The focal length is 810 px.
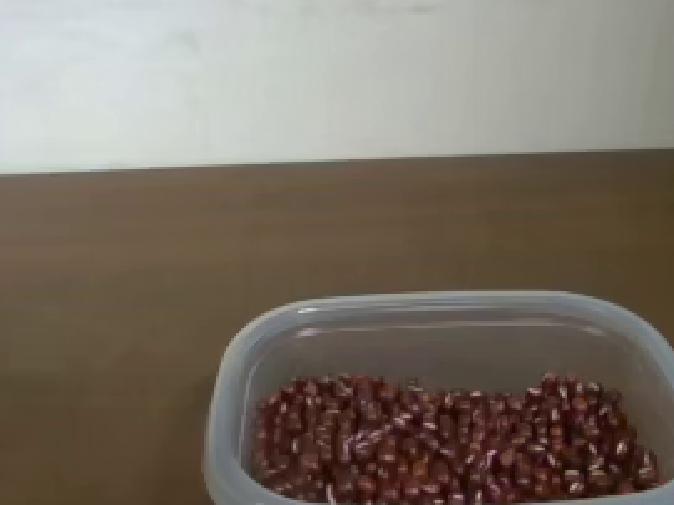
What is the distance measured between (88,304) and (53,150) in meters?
0.211

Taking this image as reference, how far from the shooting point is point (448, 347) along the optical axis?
32.0 cm

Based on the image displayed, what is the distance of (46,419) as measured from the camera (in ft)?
1.235

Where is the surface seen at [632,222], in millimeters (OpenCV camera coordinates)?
(193, -20, 523)

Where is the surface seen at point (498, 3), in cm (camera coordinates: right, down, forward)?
(11.6, -17.8, 57.5)

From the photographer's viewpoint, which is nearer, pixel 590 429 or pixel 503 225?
pixel 590 429

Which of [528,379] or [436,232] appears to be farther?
[436,232]

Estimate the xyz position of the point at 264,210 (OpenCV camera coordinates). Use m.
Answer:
(-0.049, -0.029, 0.558)

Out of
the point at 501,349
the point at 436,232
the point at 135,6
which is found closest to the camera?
the point at 501,349

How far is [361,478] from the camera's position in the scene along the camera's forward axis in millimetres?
264

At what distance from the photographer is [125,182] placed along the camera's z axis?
1.998 ft

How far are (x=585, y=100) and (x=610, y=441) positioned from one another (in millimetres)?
388

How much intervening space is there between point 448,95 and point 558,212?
0.425ft

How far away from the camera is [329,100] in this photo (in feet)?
1.996

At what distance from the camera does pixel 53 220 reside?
55.8 cm

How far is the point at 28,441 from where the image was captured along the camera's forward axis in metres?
0.363

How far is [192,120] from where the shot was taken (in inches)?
24.22

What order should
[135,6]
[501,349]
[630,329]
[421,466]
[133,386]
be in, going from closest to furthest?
[421,466] → [630,329] → [501,349] → [133,386] → [135,6]

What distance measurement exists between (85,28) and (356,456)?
42.7 centimetres

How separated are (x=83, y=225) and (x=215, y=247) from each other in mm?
103

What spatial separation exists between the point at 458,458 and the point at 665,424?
69 millimetres

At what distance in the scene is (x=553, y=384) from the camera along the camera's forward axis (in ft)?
1.008

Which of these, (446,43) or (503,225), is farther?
(446,43)
